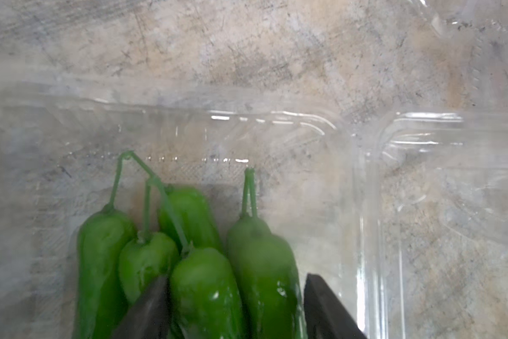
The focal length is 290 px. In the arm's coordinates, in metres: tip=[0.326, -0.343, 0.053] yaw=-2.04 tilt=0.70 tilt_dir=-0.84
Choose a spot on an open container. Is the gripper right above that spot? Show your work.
Open container: at (275, 121)
Spot straight below the gripper: (239, 293)
Gap right in the image ≈ 0.031 m
Gap up in the image ≈ 0.064 m
Image right, in the arm's axes = (cos(yaw), sin(yaw)) = (cos(-2.04), sin(-2.04)) = (-0.452, -0.892)
Image up, in the arm's axes = (-sin(yaw), cos(yaw)) = (0.892, -0.452)
Move = gap right × image right + gap up × image up = 0.031 × (-0.452, -0.892) + 0.064 × (0.892, -0.452) = (0.043, -0.057) m
Goal = tip + move = (0.326, -0.343) + (0.043, -0.057) = (0.369, -0.400) m
Length of the move = √(0.043² + (-0.057)²) = 0.071 m
Lined up (within 0.02 m)? 0.071 ≥ 0.02, so no
